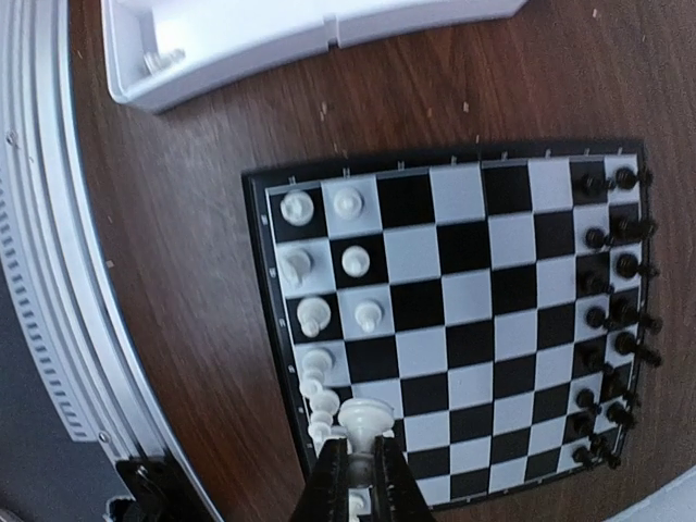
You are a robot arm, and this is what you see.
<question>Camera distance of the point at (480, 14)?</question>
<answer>197 mm</answer>
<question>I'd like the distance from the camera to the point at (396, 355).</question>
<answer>225 mm</answer>
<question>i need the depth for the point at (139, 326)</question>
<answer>240 mm</answer>
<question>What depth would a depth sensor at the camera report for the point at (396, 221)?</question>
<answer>212 mm</answer>
